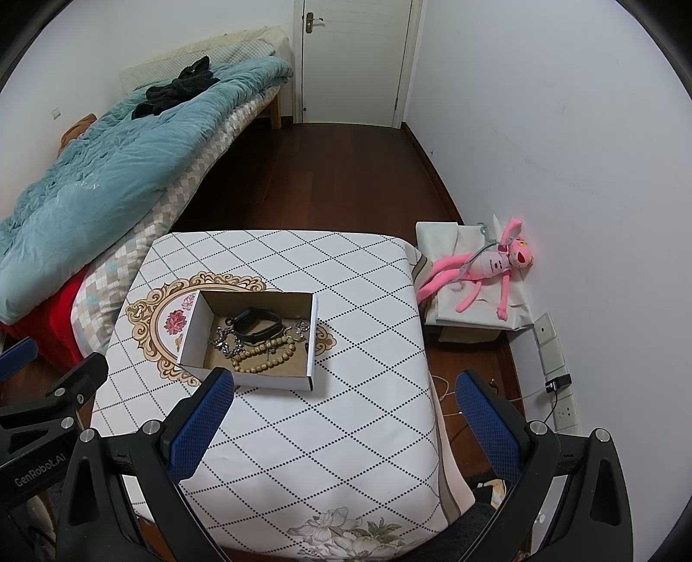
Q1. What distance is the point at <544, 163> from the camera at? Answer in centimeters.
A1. 57.2 centimeters

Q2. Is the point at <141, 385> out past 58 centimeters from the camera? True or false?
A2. False

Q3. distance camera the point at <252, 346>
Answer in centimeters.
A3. 39.1 centimeters

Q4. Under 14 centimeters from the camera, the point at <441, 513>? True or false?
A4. False

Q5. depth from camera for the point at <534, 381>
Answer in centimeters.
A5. 66.1 centimeters

